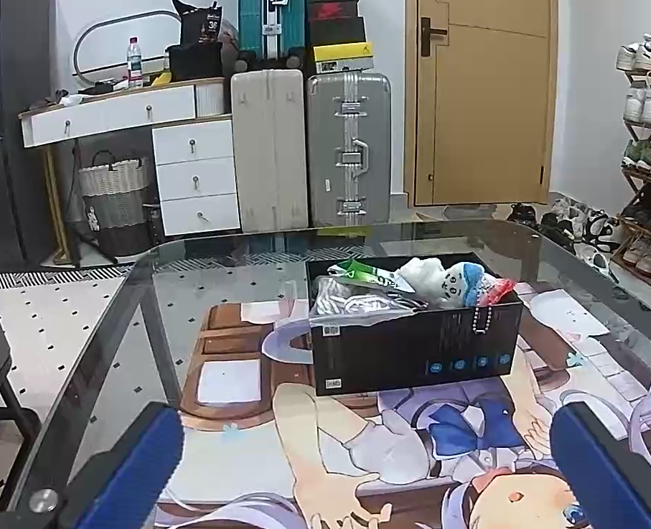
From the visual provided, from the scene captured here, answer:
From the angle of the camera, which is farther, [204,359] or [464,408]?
[204,359]

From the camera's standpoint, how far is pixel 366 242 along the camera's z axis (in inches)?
29.66

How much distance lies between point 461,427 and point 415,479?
64 mm

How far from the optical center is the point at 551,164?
7.875 feet

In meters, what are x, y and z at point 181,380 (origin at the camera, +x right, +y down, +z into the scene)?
(-0.136, 0.107, 0.389)

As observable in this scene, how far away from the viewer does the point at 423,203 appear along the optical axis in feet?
7.94

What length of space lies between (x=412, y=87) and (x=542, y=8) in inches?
37.97

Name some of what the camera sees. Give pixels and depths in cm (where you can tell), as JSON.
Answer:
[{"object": "black box", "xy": [415, 347], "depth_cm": 34.3}, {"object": "table stand suitcases", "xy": [314, 144], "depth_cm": 175.8}, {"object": "wooden door", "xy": [480, 30], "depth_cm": 205.1}, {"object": "glass table", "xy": [214, 268]}, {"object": "printed anime mat", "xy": [356, 489], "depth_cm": 26.2}]

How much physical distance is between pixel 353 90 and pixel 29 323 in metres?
1.53

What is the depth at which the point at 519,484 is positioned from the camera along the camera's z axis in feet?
0.82

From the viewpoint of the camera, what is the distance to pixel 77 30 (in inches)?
71.50

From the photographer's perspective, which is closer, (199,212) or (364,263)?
(364,263)

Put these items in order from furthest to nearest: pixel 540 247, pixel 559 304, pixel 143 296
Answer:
pixel 540 247
pixel 143 296
pixel 559 304

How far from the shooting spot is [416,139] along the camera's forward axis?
7.459ft

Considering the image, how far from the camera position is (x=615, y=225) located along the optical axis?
1700mm

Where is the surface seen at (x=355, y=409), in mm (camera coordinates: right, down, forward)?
(23, 115, 338)

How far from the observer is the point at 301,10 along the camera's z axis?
1597 mm

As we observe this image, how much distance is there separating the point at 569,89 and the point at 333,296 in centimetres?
252.6
